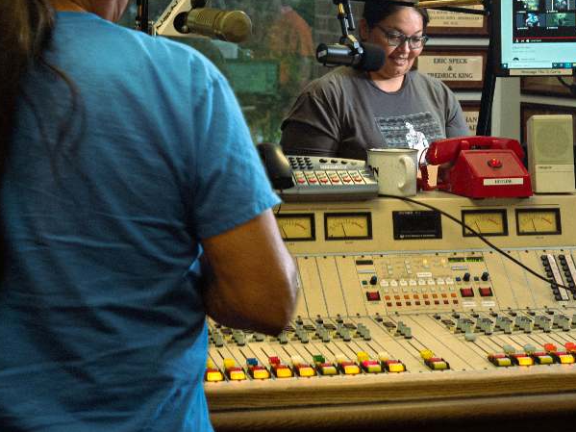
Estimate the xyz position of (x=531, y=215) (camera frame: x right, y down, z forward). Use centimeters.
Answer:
(46, 0, 224)

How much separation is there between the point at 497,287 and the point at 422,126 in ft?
4.92

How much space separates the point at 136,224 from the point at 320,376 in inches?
29.5

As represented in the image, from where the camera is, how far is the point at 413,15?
357 centimetres

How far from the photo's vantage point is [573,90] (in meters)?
2.51

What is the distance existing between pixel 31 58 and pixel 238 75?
407cm

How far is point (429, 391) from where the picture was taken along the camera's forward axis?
5.86ft

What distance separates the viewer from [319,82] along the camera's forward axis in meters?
3.55

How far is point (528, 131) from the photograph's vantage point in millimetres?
2284

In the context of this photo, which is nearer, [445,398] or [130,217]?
[130,217]

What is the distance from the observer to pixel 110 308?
3.62 ft

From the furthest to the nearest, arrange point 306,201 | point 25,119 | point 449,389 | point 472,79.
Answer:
point 472,79
point 306,201
point 449,389
point 25,119

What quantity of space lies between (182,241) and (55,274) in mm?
133

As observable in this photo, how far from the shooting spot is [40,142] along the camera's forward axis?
107 centimetres

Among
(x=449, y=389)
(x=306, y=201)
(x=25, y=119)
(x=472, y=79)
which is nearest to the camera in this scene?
(x=25, y=119)

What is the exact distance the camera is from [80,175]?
107 cm

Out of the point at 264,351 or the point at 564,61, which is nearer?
the point at 264,351

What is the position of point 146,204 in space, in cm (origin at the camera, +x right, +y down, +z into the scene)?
(-13, -1, 110)

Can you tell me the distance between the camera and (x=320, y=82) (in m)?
3.55

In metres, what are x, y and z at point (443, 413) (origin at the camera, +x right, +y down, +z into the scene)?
(0.23, 0.29, 1.76)

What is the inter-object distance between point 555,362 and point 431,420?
255 mm

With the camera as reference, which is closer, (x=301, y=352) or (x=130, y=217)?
(x=130, y=217)

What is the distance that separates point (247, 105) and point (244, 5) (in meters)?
0.44
